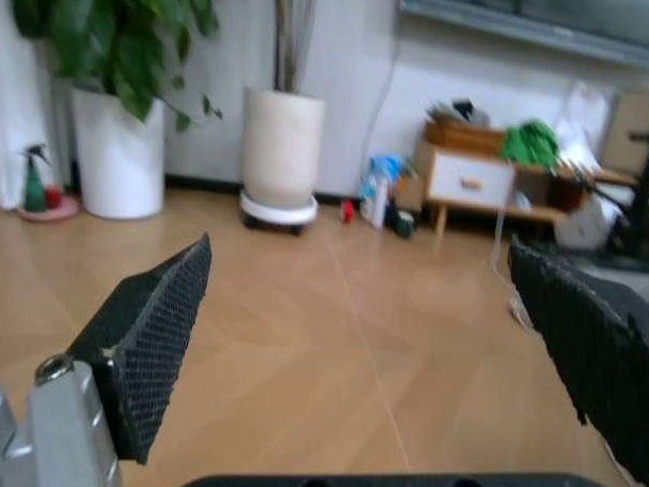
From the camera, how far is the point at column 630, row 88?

2.18 m

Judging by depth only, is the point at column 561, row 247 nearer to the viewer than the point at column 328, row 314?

no

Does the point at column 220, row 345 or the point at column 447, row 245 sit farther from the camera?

the point at column 447, row 245

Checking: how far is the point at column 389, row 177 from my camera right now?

1.97 m

